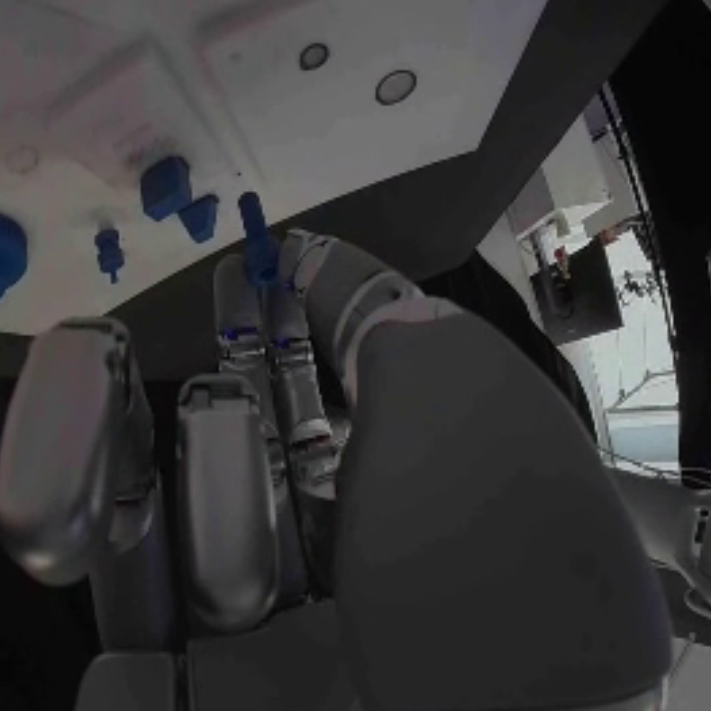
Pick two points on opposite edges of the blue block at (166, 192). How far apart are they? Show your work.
True size ≈ 2.3 cm
Opposite edges: (166, 158), (166, 217)
Size in the image = 217 − 158 = 59 px
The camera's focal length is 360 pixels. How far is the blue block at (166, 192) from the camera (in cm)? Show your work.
Depth = focal length × true size ÷ size in the image = 360 × 2.3 ÷ 59 = 14.0 cm
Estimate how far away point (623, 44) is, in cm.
17.4
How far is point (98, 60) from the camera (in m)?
0.09
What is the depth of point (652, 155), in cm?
89.5
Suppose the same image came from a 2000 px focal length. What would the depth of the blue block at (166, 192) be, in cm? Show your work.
Depth = focal length × true size ÷ size in the image = 2000 × 2.3 ÷ 59 = 78.0 cm
